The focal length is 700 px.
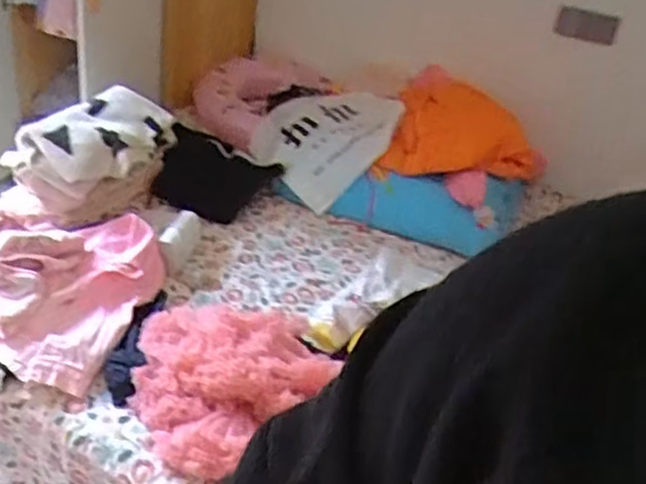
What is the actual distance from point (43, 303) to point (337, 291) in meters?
0.627

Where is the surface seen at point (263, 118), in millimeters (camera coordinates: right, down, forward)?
(-172, -356, 2001)

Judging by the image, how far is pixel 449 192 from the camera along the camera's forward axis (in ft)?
5.958

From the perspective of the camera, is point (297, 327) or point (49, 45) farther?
point (49, 45)

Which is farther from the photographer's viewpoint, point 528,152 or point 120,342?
point 528,152

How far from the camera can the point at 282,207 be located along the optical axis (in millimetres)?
1811

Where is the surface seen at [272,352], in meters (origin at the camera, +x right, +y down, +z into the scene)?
(-0.085, 0.187, 1.176)

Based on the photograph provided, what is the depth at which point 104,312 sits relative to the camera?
1290 mm

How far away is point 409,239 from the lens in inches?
70.23

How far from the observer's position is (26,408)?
1161 millimetres

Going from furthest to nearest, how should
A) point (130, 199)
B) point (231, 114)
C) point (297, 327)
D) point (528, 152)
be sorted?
point (231, 114) > point (528, 152) > point (130, 199) > point (297, 327)

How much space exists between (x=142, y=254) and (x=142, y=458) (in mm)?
443

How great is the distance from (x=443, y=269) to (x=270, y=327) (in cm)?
65.7

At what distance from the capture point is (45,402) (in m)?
1.158

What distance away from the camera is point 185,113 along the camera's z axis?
6.600ft

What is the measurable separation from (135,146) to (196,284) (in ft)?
1.115

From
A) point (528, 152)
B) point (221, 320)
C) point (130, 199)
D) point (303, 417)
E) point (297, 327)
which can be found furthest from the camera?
point (528, 152)

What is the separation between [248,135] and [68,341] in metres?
0.926

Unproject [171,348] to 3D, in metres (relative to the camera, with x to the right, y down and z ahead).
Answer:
(-0.259, 0.183, 1.184)

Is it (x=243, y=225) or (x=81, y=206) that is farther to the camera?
(x=243, y=225)

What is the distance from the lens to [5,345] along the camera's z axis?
1.180 metres

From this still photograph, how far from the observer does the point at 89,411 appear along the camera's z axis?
1157 millimetres

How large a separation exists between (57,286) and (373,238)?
0.794 m
